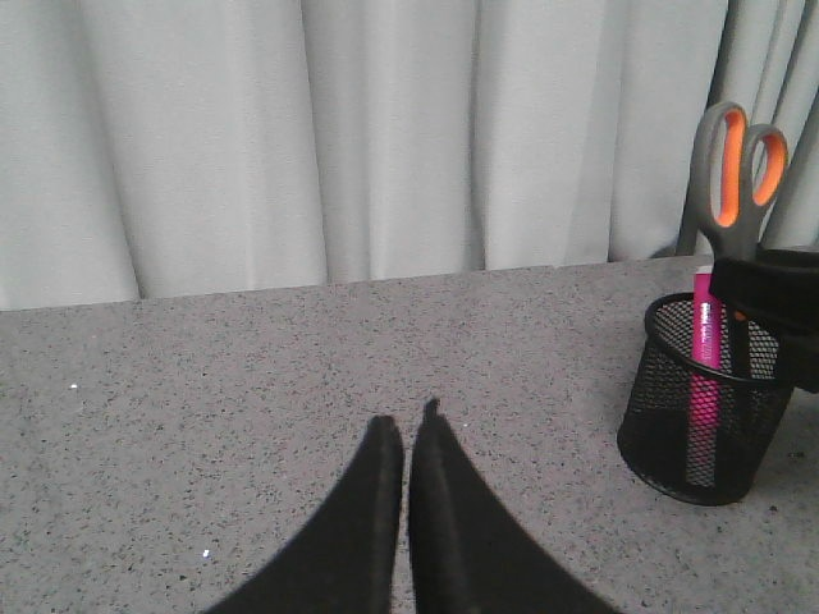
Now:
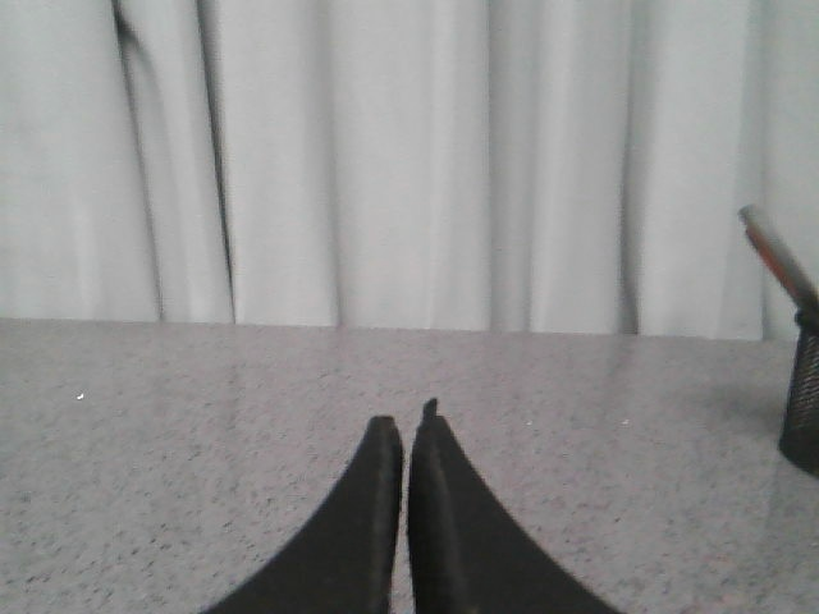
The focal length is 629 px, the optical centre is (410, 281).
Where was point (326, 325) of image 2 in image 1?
[122, 300]
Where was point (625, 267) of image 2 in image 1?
[472, 200]
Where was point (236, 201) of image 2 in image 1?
out of view
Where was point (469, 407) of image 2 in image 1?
[294, 430]
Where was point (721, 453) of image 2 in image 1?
[562, 461]
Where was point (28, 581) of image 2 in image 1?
out of view
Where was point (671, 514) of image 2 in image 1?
hidden
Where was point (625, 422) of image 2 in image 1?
[467, 426]
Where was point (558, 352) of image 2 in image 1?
[401, 314]
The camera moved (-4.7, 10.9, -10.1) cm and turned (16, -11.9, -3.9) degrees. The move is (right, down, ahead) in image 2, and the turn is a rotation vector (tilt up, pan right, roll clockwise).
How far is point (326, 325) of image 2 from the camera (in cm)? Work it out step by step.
Same point in image 1: (122, 300)
Lens distortion: small
With the camera's turn undone = (122, 300) rotated by (-16, 11.9, 3.9) degrees = (254, 459)
Shift in y = 459 - 325 = 134 px
Pixels from centre = 459 - 281 = 178 px
Depth = (focal length · move down - pixels from centre · move ahead) / shift = (629 · 10.9 - 178 · (-10.1)) / 134 = (6856.1 - (-1797.8)) / 134 = 8653.9 / 134 = 64.6 cm
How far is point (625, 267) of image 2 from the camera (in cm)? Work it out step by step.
Same point in image 1: (472, 200)
Lens distortion: small
With the camera's turn undone = (472, 200) rotated by (-16, 11.9, 3.9) degrees = (610, 387)
Shift in y = 387 - 267 = 120 px
Pixels from centre = 387 - 281 = 106 px
Depth = (focal length · move down - pixels from centre · move ahead) / shift = (629 · 10.9 - 106 · (-10.1)) / 120 = (6856.1 - (-1070.6)) / 120 = 7926.7 / 120 = 66.1 cm
